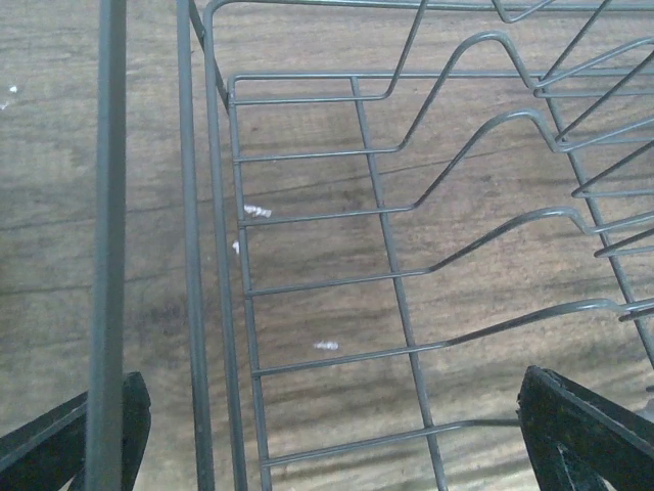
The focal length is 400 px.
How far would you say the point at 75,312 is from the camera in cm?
16.5

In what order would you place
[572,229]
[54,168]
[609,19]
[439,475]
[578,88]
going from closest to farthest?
[439,475]
[54,168]
[572,229]
[578,88]
[609,19]

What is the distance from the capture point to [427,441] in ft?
0.549

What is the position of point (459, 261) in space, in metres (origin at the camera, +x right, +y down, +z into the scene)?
(0.063, 0.006, 0.198)

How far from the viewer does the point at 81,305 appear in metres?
0.167

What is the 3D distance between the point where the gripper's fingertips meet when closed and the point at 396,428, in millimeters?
89

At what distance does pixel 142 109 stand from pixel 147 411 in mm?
158

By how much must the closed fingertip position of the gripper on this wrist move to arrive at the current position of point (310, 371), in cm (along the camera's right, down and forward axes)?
(-1.0, 1.8, 7.6)

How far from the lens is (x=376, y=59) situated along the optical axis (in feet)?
0.756

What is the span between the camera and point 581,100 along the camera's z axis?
24.3 cm

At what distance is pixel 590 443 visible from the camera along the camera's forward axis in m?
0.069

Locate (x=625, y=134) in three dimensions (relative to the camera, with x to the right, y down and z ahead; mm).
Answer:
(178, -69, 239)

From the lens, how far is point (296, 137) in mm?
207

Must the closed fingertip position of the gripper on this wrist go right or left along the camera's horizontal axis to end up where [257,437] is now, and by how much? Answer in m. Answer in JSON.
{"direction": "left", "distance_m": 0.030}

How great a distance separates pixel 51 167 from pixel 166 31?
96 mm

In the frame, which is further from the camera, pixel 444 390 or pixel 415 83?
pixel 415 83

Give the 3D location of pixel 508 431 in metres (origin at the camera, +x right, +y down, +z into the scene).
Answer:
(0.078, 0.080, 0.175)

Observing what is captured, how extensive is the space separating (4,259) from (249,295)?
105mm

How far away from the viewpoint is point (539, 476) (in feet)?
0.282

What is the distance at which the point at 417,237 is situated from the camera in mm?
198

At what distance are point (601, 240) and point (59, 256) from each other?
0.873ft

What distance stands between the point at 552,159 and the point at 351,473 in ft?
0.640

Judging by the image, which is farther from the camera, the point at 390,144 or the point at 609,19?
the point at 609,19

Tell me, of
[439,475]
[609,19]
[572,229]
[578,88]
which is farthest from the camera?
[609,19]

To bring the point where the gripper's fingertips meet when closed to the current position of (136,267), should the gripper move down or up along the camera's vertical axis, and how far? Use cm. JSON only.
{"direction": "up", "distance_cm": 2.7}

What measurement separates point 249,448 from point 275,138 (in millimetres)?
144

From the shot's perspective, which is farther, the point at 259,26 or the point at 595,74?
the point at 595,74
